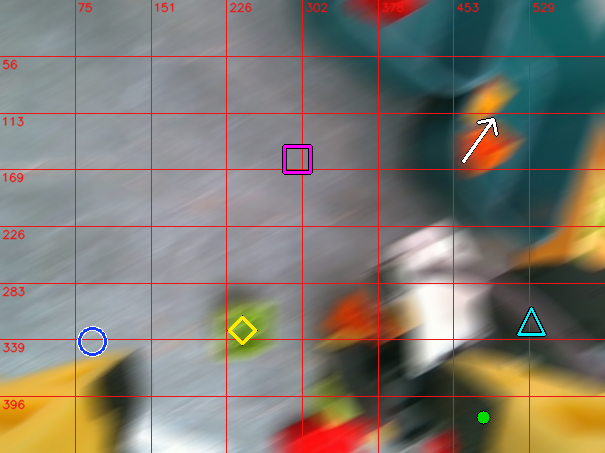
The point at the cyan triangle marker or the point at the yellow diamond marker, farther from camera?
The point at the yellow diamond marker.
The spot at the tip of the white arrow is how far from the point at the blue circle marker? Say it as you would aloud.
Forty-two centimetres.
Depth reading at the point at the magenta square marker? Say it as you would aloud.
Thirty-two centimetres.
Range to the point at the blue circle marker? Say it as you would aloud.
Twenty-five centimetres.
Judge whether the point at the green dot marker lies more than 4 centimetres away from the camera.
Yes.
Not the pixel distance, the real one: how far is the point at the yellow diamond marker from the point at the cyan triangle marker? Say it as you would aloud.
Nineteen centimetres.
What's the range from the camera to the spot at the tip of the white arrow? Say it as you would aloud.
Forty-four centimetres.
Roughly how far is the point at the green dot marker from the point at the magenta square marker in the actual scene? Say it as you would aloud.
Twenty-six centimetres.
